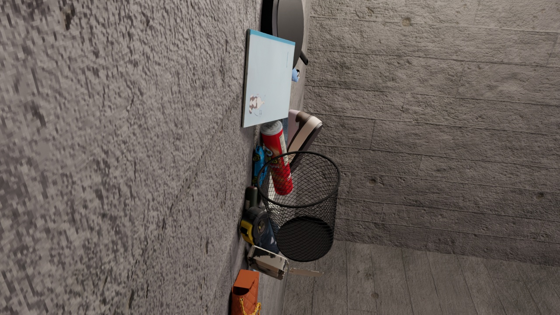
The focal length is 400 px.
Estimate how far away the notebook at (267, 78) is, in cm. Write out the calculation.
Edge pixels: (257, 30), (250, 126)
True span across the line of sight ≈ 20.3 cm
Span in the image = √((257 − 250)² + (126 − 30)²) = 96 px
Distance from the camera = focal length × true span ÷ span in the image = 400 × 20.3 ÷ 96 = 84.6 cm
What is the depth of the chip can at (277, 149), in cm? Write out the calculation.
Edge pixels: (270, 122), (283, 195)
True span across the line of sight ≈ 18.4 cm
Span in the image = √((283 − 270)² + (195 − 122)²) = 74 px
Distance from the camera = focal length × true span ÷ span in the image = 400 × 18.4 ÷ 74 = 99.5 cm
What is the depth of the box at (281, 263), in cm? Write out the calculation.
Edge pixels: (250, 248), (320, 276)
True span across the line of sight ≈ 18.6 cm
Span in the image = √((320 − 250)² + (276 − 248)²) = 75 px
Distance from the camera = focal length × true span ÷ span in the image = 400 × 18.6 ÷ 75 = 99.2 cm
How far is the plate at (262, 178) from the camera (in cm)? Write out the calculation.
Edge pixels: (262, 146), (258, 203)
True span across the line of sight ≈ 16.0 cm
Span in the image = √((262 − 258)² + (203 − 146)²) = 57 px
Distance from the camera = focal length × true span ÷ span in the image = 400 × 16.0 ÷ 57 = 112.3 cm
